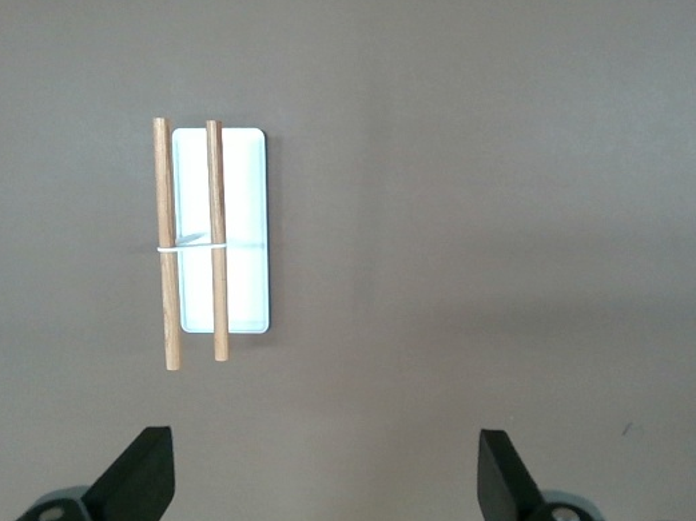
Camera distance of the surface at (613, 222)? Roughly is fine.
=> Depth: 60 centimeters.
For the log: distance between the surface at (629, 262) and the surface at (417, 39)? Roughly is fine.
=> My estimate is 36 centimeters.
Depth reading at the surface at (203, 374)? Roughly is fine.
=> Looks like 64 centimeters.
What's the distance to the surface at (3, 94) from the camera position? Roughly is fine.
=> 60 centimeters from the camera.
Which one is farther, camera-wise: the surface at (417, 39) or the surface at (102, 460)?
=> The surface at (102, 460) is the more distant one.
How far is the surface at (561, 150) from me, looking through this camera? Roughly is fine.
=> The depth is 59 centimeters.
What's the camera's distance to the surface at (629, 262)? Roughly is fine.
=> 60 centimeters, roughly.
